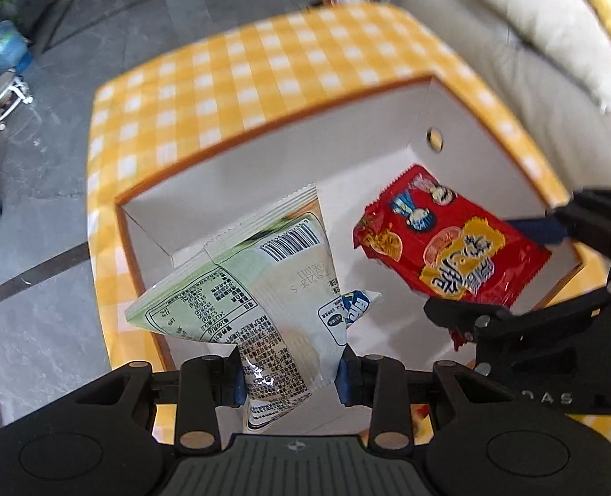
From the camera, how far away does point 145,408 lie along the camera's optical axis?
7.5 centimetres

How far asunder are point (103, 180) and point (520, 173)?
0.445 m

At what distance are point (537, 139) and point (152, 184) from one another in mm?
615

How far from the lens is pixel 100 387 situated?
0.238ft

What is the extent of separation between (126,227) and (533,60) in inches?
29.41

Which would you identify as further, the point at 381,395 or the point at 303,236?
the point at 303,236

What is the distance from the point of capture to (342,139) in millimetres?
291

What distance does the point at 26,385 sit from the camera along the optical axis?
0.610 meters

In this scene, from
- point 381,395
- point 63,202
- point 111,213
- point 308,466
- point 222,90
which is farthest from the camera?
point 63,202

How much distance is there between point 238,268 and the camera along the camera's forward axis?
11.8cm

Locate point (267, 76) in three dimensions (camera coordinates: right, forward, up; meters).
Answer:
(-0.050, 0.409, 0.235)

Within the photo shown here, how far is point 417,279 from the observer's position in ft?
0.575

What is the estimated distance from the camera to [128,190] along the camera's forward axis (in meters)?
0.211

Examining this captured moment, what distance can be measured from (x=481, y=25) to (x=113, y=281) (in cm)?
82.7

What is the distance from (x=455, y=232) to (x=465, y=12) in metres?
0.707

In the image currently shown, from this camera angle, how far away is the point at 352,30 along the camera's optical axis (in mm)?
455

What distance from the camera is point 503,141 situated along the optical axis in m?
0.226

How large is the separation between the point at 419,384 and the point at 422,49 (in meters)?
0.525

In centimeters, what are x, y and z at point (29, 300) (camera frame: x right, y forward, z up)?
(-80.3, 70.4, -14.0)

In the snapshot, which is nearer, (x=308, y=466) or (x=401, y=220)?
(x=308, y=466)

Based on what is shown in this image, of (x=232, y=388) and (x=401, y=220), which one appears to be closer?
(x=232, y=388)

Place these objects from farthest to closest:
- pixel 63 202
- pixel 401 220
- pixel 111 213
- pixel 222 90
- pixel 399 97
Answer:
1. pixel 63 202
2. pixel 222 90
3. pixel 111 213
4. pixel 399 97
5. pixel 401 220

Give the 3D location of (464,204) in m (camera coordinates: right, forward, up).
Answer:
(0.101, 0.193, 0.029)
